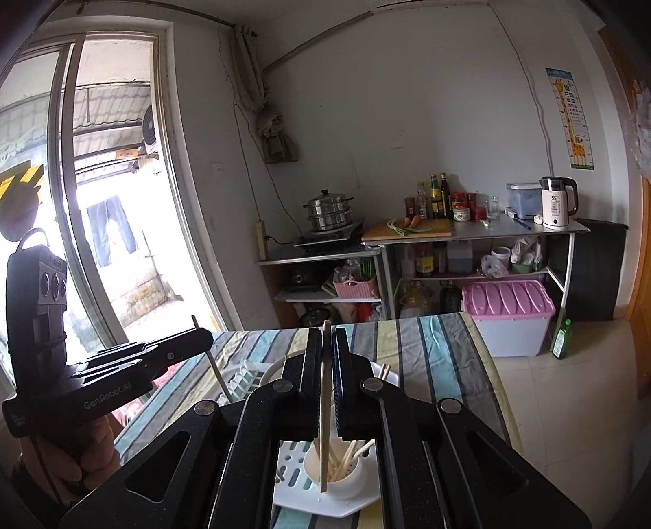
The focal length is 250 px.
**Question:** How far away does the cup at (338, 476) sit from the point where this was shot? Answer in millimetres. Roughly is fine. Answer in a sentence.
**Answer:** Measured from the camera, the cup at (338, 476) is 212 mm away.

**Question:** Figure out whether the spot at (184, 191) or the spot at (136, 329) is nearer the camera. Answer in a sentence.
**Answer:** The nearer to the camera, of the spot at (136, 329) and the spot at (184, 191), is the spot at (184, 191).

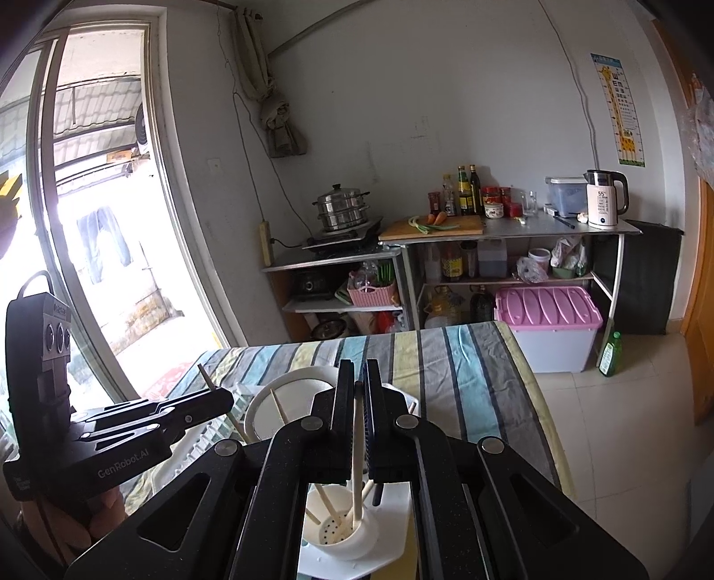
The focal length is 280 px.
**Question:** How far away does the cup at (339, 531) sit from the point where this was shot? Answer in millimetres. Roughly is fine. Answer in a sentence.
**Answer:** Measured from the camera, the cup at (339, 531) is 180 mm away.

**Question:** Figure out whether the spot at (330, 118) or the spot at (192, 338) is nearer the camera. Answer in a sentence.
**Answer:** The nearer to the camera, of the spot at (192, 338) and the spot at (330, 118), is the spot at (330, 118).

